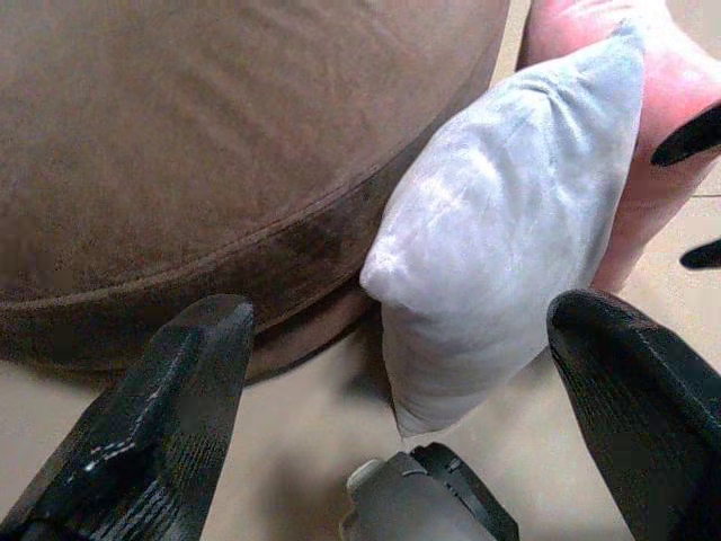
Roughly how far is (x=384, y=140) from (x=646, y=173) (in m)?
0.219

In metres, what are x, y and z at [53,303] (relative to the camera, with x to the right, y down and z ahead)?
(-0.189, 0.020, 0.280)

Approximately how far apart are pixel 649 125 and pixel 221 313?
374 millimetres

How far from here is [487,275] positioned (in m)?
0.274

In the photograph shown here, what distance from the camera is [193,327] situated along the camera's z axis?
0.077 m

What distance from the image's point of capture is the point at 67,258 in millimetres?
274

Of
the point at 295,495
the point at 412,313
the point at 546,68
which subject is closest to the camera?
the point at 412,313

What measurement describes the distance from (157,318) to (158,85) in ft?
0.500

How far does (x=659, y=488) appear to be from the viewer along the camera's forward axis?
0.066 meters

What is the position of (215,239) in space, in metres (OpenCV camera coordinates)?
(-0.092, -0.020, 0.286)

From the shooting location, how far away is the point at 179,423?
6.4cm

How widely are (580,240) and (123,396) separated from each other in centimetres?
31.9

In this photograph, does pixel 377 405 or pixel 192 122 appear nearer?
pixel 192 122

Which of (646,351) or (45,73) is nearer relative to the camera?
(646,351)

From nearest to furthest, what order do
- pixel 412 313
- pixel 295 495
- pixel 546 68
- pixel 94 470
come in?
pixel 94 470 < pixel 412 313 < pixel 546 68 < pixel 295 495

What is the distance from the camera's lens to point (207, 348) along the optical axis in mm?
74

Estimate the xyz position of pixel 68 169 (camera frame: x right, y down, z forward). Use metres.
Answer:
(-0.179, -0.062, 0.279)

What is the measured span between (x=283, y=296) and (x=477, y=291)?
162 millimetres

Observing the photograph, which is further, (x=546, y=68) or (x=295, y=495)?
(x=295, y=495)

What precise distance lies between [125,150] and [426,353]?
23.7 centimetres

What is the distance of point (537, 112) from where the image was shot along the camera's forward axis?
291 millimetres

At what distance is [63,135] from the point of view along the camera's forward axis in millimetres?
285

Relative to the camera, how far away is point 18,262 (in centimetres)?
27.3
